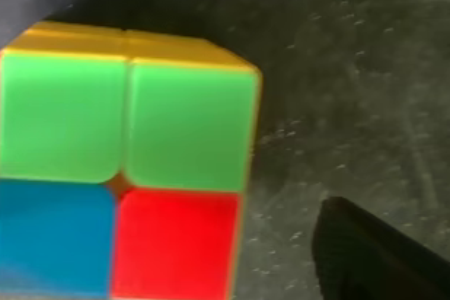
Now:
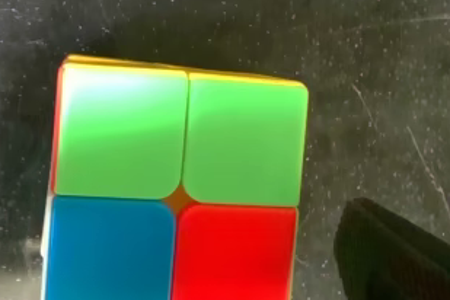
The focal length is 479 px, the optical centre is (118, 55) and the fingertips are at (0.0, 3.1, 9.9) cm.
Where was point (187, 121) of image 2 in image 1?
[127, 107]
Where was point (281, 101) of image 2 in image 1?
[231, 88]
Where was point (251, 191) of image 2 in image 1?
[199, 177]
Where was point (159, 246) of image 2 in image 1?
[99, 228]
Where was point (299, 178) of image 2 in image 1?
[245, 165]
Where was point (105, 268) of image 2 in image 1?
[42, 246]
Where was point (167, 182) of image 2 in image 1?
[107, 167]
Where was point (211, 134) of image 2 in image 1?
[154, 120]
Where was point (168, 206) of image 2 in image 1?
[108, 189]
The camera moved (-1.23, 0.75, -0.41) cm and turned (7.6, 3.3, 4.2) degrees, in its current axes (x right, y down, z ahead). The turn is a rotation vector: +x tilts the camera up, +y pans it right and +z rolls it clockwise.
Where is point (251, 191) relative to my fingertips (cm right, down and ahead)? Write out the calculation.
Same point in image 1: (199, 177)
Lens distortion: small
Corrected for the turn = (199, 177) rotated by (-7.6, -3.3, -4.2) degrees = (185, 240)
Parallax in x = 185 - 251 = -66 px
Pixels from centre = 185 - 118 = 67 px
Depth = (focal length * move right - pixels from centre * move ahead) / parallax = (479 * (-1.23) - 67 * (-0.41)) / (-66) = (-589.17 - (-27.47)) / (-66) = -561.7 / (-66) = 8.5 cm
Right of the camera = (x - centre x) * depth / focal length = (251 - 118) * 8.5 / 479 = 2.4 cm
Down from the camera = (y - centre y) * depth / focal length = (191 - 55) * 8.5 / 479 = 2.4 cm
Offset = (right, down, depth) - fingertips = (2.4, 2.4, 8.5) - (0.0, 3.1, 9.9) = (2.4, -0.7, -1.4) cm
Between the fingers? maybe
